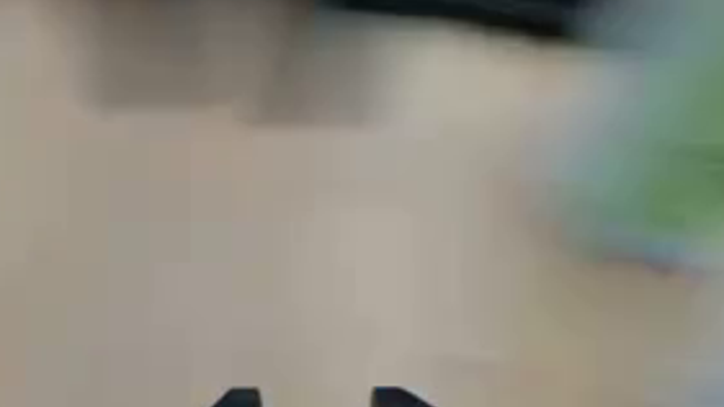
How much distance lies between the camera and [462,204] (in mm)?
488

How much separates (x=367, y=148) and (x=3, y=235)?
220 millimetres

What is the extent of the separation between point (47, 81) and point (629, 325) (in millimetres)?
341

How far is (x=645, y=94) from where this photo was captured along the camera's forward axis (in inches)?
15.33

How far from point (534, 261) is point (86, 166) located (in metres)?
0.24

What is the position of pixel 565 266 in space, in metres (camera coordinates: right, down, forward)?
(0.108, 0.036, 0.475)

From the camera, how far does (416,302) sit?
41.7 centimetres

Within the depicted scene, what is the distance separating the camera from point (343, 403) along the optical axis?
0.36m

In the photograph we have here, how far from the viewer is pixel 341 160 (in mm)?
483

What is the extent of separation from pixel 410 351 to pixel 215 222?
0.12 m

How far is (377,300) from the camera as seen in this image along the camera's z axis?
41.0 cm

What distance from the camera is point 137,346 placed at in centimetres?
34.4

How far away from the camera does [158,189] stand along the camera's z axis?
41.9 centimetres

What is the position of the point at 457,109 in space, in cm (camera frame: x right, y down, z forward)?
(5.8, -5.9, 55.9)

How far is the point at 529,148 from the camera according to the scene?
21.55 inches

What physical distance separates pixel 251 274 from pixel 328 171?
0.10 metres

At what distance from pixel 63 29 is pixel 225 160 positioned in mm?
143

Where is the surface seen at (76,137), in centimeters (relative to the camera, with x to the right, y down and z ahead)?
(-15.2, -3.5, 42.8)
